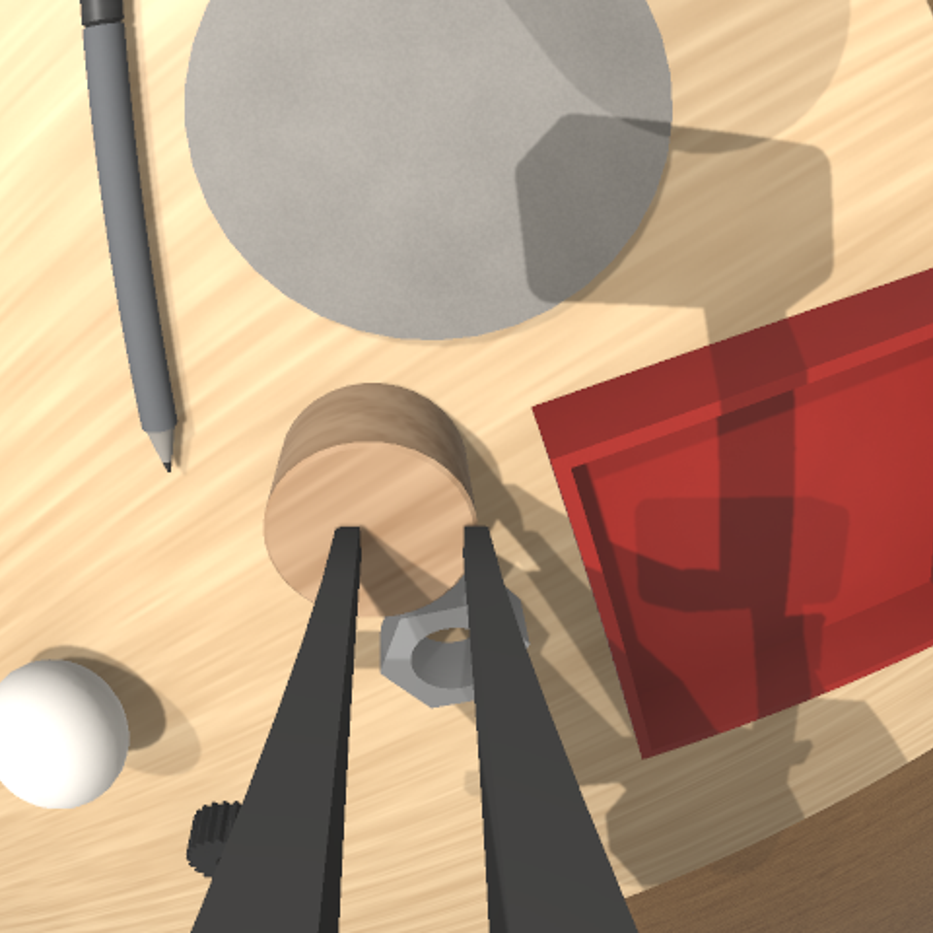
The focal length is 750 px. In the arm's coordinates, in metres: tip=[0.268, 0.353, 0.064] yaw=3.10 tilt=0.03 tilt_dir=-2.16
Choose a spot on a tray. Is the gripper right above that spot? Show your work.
Tray: pixel (784, 504)
Spot straight below the gripper: (411, 538)
Error right in the picture ≈ 0.094 m
Error up in the picture ≈ -0.012 m (as if seen from straight overhead; perspective puts the point's pixel above the landing spot)
Picture right, in the arm's axes = (cos(yaw), sin(yaw)) = (cos(3.10), sin(3.10)) = (-0.999, 0.042)
Picture up, in the arm's axes = (-sin(yaw), cos(yaw)) = (-0.042, -0.999)
Move = error right · picture right + error up · picture up = 0.094 · (-0.999, 0.042) + (-0.012) · (-0.042, -0.999) = (-0.093, 0.016) m
New position = tip + move = (0.268, 0.353) + (-0.093, 0.016) = (0.175, 0.369) m
Length of the move = √((-0.093)² + 0.016²) = 0.094 m
Lined up (within 0.02 m)? 0.094 ≥ 0.02, so no
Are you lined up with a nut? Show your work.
Nut: pixel (434, 659)
Spot straight below the gripper: (411, 538)
Error right in the picture ≈ 0.005 m
Error up in the picture ≈ -0.054 m
Picture right, in the arm's axes = (cos(yaw), sin(yaw)) = (cos(3.10), sin(3.10)) = (-0.999, 0.042)
Picture up, in the arm's axes = (-sin(yaw), cos(yaw)) = (-0.042, -0.999)
Move = error right · picture right + error up · picture up = 0.005 · (-0.999, 0.042) + (-0.054) · (-0.042, -0.999) = (-0.003, 0.054) m
New position = tip + move = (0.268, 0.353) + (-0.003, 0.054) = (0.265, 0.407) m
Length of the move = √((-0.003)² + 0.054²) = 0.054 m
Lined up (within 0.02 m)? 0.054 ≥ 0.02, so no
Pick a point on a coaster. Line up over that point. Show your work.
Coaster: pixel (428, 150)
Spot straight below the gripper: (411, 538)
Error right in the picture ≈ 0.004 m
Error up in the picture ≈ 0.069 m
Picture right, in the arm's axes = (cos(yaw), sin(yaw)) = (cos(3.10), sin(3.10)) = (-0.999, 0.042)
Picture up, in the arm's axes = (-sin(yaw), cos(yaw)) = (-0.042, -0.999)
Move = error right · picture right + error up · picture up = 0.004 · (-0.999, 0.042) + 0.069 · (-0.042, -0.999) = (-0.007, -0.069) m
New position = tip + move = (0.268, 0.353) + (-0.007, -0.069) = (0.261, 0.284) m
Length of the move = √((-0.007)² + (-0.069)²) = 0.069 m
Already lined up (within 0.02 m)? 0.069 ≥ 0.02, so no
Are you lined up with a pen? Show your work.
Pen: pixel (127, 218)
Spot straight below the gripper: (411, 538)
Error right in the picture ≈ -0.054 m
Error up in the picture ≈ 0.060 m
Picture right, in the arm's axes = (cos(yaw), sin(yaw)) = (cos(3.10), sin(3.10)) = (-0.999, 0.042)
Picture up, in the arm's axes = (-sin(yaw), cos(yaw)) = (-0.042, -0.999)
Move = error right · picture right + error up · picture up = -0.054 · (-0.999, 0.042) + 0.060 · (-0.042, -0.999) = (0.051, -0.062) m
New position = tip + move = (0.268, 0.353) + (0.051, -0.062) = (0.319, 0.291) m
Length of the move = √(0.051² + (-0.062)²) = 0.080 m
Lined up (within 0.02 m)? 0.080 ≥ 0.02, so no
